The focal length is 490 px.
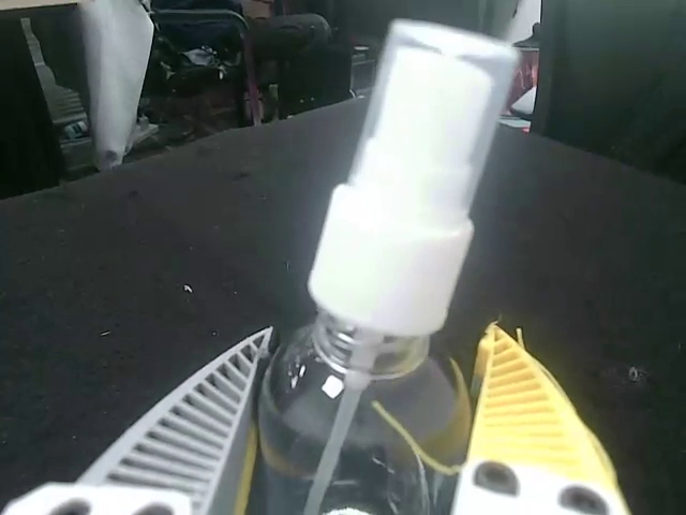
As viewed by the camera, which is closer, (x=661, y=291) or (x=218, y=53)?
(x=661, y=291)

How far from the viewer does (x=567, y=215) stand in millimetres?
325

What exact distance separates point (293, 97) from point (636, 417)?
189.8cm

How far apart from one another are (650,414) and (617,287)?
0.085 m

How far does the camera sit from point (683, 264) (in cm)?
28.3

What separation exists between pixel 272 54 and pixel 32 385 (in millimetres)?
1776

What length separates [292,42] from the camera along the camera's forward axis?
1.778 meters

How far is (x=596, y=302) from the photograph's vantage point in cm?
25.6

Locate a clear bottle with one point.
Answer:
(354, 430)

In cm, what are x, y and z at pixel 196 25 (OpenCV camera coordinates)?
(-45.5, -76.6, 165.8)

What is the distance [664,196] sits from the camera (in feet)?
1.139

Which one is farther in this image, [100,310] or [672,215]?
[672,215]

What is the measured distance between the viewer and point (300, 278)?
10.50 inches

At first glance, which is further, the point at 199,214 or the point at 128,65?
the point at 128,65

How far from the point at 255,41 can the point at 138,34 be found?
1.604 ft

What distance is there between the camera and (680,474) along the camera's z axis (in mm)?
178

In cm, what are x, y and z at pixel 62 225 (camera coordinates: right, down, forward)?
(-16.5, -1.6, 30.1)

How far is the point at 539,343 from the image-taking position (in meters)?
0.231
